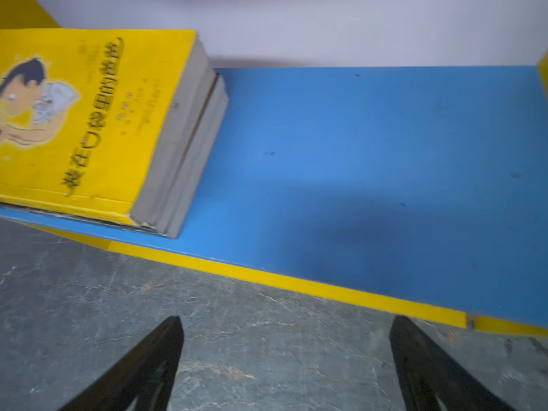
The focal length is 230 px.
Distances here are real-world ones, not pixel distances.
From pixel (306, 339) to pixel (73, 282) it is 358 mm.
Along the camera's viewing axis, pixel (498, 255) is 139 mm out.
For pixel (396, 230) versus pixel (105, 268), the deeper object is pixel (105, 268).
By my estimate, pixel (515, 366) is 223 mm from the camera.
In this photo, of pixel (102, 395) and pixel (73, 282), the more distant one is pixel (73, 282).
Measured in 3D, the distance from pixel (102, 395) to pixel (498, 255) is 201 mm.
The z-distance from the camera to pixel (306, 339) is 272 mm.
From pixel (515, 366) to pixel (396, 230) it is 216 mm.
